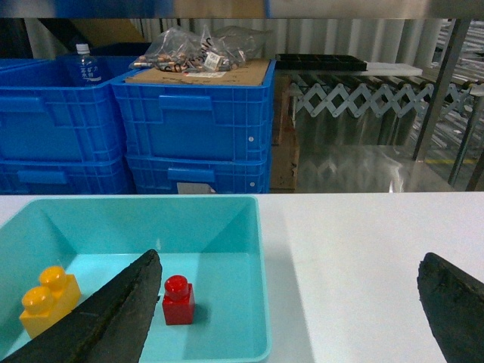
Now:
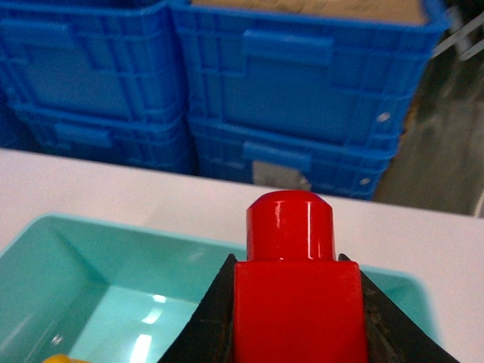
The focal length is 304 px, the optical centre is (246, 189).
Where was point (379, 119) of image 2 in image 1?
[249, 140]
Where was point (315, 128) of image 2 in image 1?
[213, 151]
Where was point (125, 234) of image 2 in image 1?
[92, 203]
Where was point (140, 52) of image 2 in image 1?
[91, 112]
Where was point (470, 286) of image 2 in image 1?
[310, 224]
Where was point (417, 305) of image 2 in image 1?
[254, 207]
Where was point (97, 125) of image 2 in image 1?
[55, 167]
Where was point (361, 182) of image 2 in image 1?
[250, 185]
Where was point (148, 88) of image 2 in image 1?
[96, 136]
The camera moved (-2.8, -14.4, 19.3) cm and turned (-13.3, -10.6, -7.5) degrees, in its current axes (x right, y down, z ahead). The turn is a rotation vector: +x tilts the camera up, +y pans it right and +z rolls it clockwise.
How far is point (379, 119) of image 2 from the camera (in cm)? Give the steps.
In image 1: (249, 140)
Lens distortion: small
With the camera's turn undone = (249, 140) rotated by (13.3, 10.6, 7.5) degrees = (320, 66)
Disparity in x = 320 - 379 = -59 px
Pixels from centre = 320 - 246 = 74 px
Depth = (focal length × move right - pixels from centre × move ahead) / disparity = (304 × (-2.8) - 74 × 19.3) / (-59) = (-851.2 - 1428.2) / (-59) = -2279.4 / (-59) = 38.6 cm
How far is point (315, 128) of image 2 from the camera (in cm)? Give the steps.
In image 1: (213, 151)
Lens distortion: small
With the camera's turn undone = (213, 151) rotated by (13.3, 10.6, 7.5) degrees = (280, 75)
Disparity in y = 75 - 128 = -53 px
Pixels from centre = 75 - 189 = -114 px
Depth = (focal length × move down - pixels from centre × move ahead) / disparity = (304 × (-14.4) - (-114) × 19.3) / (-53) = (-4377.6 - (-2200.2)) / (-53) = -2177.4 / (-53) = 41.1 cm
